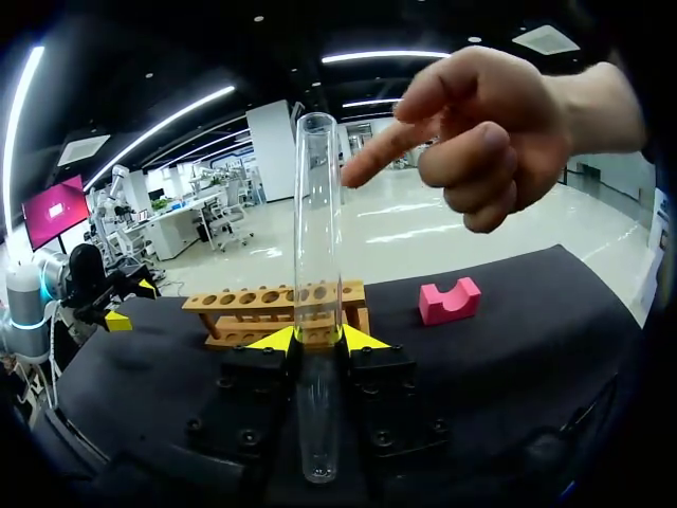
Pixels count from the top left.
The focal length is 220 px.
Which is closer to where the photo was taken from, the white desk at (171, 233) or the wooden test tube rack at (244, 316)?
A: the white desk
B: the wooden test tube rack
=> B
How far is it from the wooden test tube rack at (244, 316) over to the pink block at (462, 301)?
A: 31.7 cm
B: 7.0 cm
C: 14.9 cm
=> A
